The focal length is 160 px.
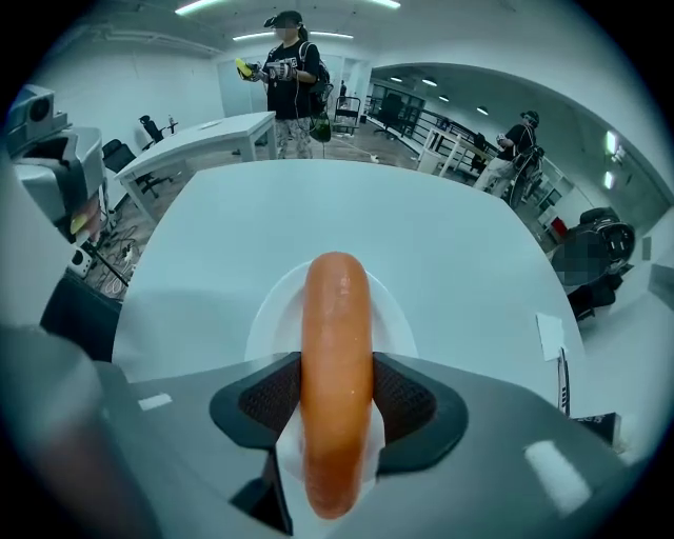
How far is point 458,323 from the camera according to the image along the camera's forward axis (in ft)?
0.472

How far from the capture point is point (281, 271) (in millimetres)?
154

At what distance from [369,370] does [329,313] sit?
0.135 ft

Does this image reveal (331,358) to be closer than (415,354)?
Yes

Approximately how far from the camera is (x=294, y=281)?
0.143m

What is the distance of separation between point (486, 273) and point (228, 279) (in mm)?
338

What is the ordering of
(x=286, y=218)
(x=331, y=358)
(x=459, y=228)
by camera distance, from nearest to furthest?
1. (x=331, y=358)
2. (x=286, y=218)
3. (x=459, y=228)

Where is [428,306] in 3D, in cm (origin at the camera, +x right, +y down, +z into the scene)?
(9.4, 3.7, 15.1)

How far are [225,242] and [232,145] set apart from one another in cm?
60.5

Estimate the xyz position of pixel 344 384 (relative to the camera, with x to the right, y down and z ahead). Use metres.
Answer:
(0.004, 0.061, 0.075)

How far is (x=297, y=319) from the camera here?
13.1 cm

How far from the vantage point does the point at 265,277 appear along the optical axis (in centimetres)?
14.8

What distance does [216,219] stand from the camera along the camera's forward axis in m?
0.182

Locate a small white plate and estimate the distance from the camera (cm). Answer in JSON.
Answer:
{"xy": [271, 315], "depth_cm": 12.7}

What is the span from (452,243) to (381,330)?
185 mm

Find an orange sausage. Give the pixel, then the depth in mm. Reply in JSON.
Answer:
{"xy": [338, 358], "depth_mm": 79}

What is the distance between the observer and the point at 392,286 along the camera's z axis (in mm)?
158

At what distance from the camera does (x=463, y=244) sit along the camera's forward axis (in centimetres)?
21.4

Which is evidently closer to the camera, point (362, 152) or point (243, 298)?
point (243, 298)
